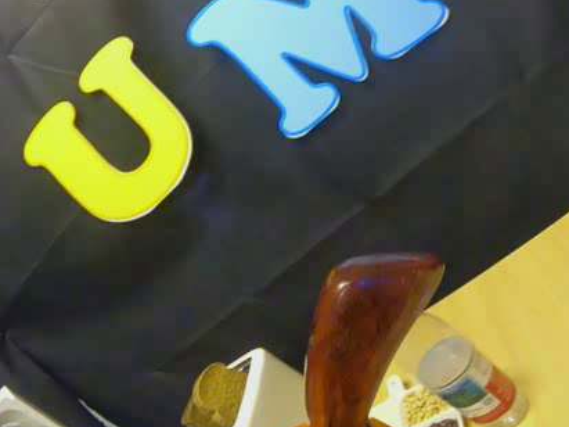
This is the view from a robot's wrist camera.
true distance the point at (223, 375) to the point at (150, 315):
44.0 cm
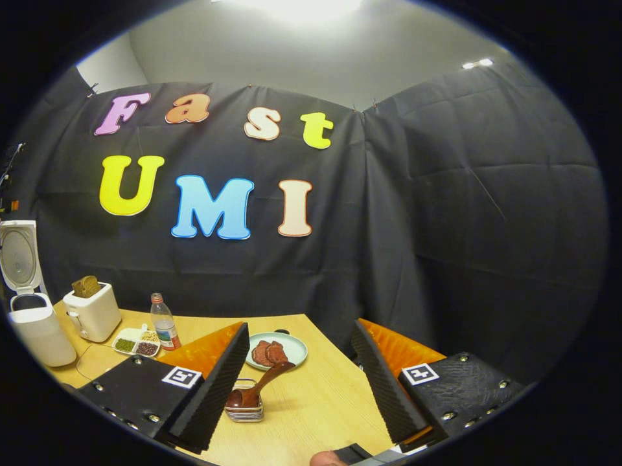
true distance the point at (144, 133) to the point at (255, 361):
122.0 cm
